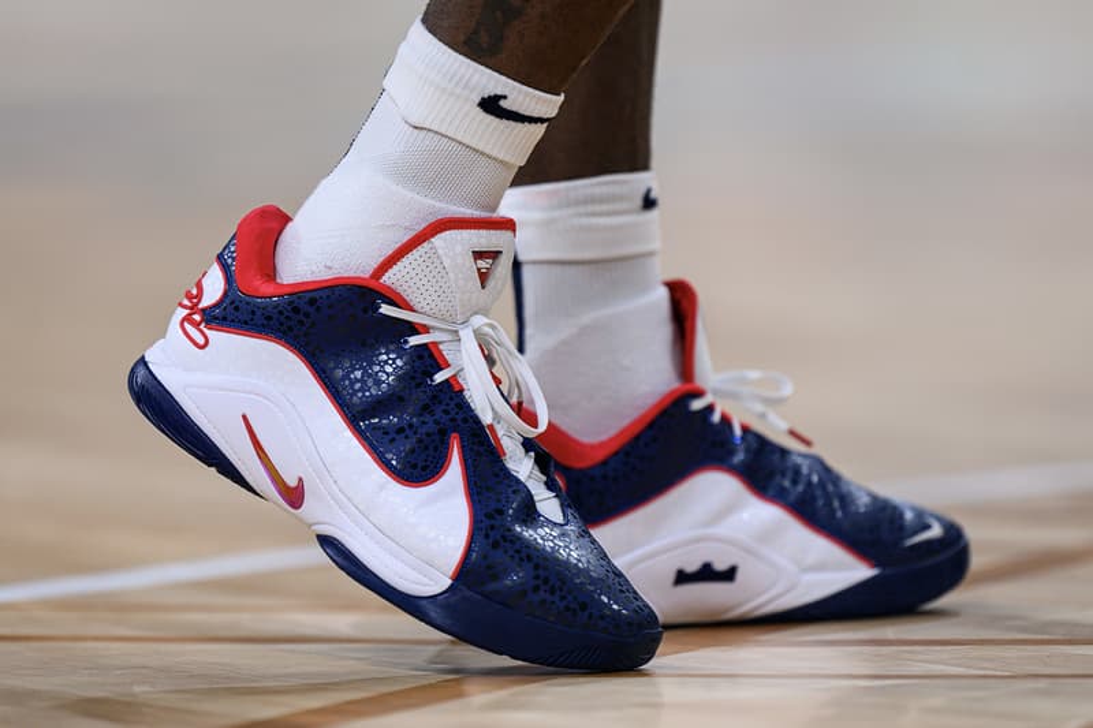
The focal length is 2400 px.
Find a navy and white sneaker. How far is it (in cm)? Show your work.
Location: (395, 436)
Opposite edges: (211, 268), (645, 661)
Size in the image = √((645 − 211)² + (661 − 268)²) = 585 px
Actual size ≈ 32.2 cm
Distance from the camera = focal length × actual size / size in the image = 2400 × 32.2 / 585 = 132.1 cm
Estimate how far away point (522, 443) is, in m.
1.341
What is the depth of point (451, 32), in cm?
130.4
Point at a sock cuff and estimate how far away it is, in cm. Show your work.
Location: (466, 99)
Opposite edges: (392, 63), (541, 135)
Size in the image = √((541 − 392)² + (135 − 63)²) = 165 px
Actual size ≈ 9.1 cm
Distance from the camera = focal length × actual size / size in the image = 2400 × 9.1 / 165 = 132.4 cm
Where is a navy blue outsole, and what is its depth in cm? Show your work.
Location: (428, 611)
Opposite edges: (129, 389), (633, 668)
Size in the image = √((633 − 129)² + (668 − 389)²) = 576 px
Actual size ≈ 30.6 cm
Distance from the camera = focal length × actual size / size in the image = 2400 × 30.6 / 576 = 127.5 cm
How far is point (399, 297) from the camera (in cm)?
131.6
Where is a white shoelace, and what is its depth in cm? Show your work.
Location: (482, 388)
Opposite edges: (384, 303), (559, 516)
Size in the image = √((559 − 384)² + (516 − 303)²) = 276 px
Actual size ≈ 15.3 cm
Distance from the camera = focal length × actual size / size in the image = 2400 × 15.3 / 276 = 133.0 cm
